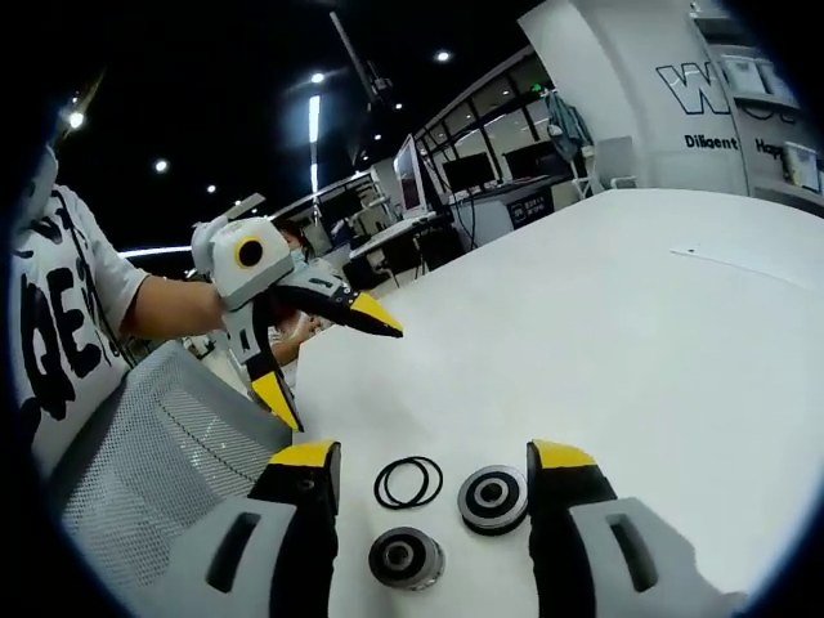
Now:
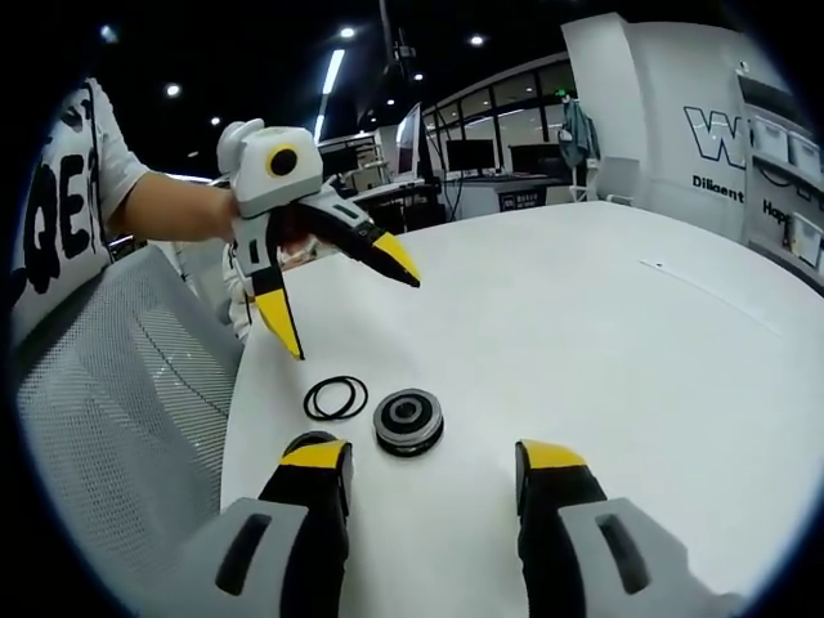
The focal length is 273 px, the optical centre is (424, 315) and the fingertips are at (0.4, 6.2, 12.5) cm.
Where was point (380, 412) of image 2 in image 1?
[464, 496]
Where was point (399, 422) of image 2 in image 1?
[487, 507]
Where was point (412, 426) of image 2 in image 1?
[501, 509]
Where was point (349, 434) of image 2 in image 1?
[431, 519]
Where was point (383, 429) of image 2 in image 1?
[469, 513]
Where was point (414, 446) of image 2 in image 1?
[504, 527]
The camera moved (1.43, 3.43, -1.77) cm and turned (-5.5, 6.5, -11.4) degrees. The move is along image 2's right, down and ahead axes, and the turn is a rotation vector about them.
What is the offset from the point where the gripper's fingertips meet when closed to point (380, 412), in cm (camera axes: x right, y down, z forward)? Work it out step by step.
In image 1: (464, 496)
Lens distortion: too large to triangulate
Estimated depth ≈ 16.0 cm
Right of the camera ≈ -2.7 cm
Down from the camera ≈ 6.0 cm
Offset = (right, down, depth) − fingertips = (-2.7, 6.0, 16.0) − (0.4, 6.2, 12.5) = (-3.1, -0.2, 3.5) cm
Between the fingers? no
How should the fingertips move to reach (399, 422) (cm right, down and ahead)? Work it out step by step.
In image 1: (487, 507)
Lens distortion: too large to triangulate
Estimated depth ≈ 15.0 cm
Right of the camera ≈ -1.5 cm
Down from the camera ≈ 6.3 cm
Offset = (right, down, depth) − fingertips = (-1.5, 6.3, 15.0) − (0.4, 6.2, 12.5) = (-1.9, 0.1, 2.5) cm
Between the fingers? no
